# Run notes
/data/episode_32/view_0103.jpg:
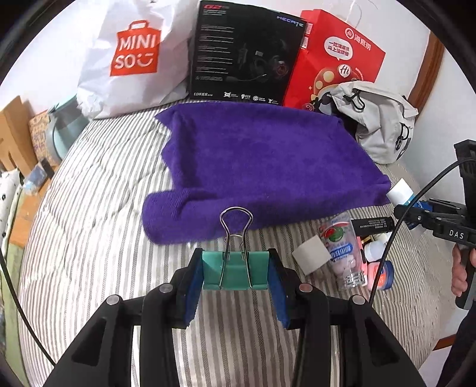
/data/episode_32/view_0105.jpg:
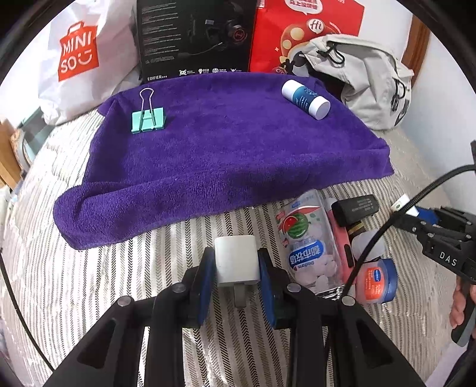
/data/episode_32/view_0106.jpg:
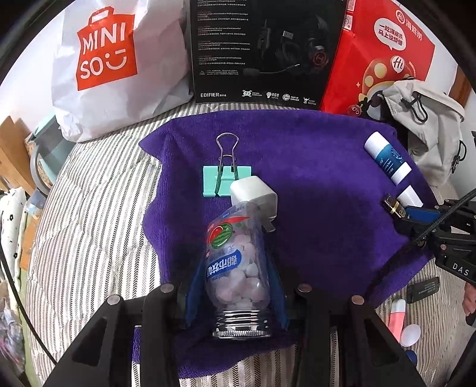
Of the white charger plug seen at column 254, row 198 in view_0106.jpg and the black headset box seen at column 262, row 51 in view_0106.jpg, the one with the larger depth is the black headset box.
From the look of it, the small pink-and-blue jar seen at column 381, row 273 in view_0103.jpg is 150 millimetres from the camera.
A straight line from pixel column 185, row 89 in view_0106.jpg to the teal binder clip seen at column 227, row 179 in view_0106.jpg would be 185 millimetres long.
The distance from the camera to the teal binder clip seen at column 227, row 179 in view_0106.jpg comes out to 153 millimetres.
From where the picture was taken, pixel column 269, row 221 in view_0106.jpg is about 140 millimetres away.
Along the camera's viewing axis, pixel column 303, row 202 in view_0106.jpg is 160 millimetres out.
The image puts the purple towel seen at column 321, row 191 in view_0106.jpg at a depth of 168 millimetres.
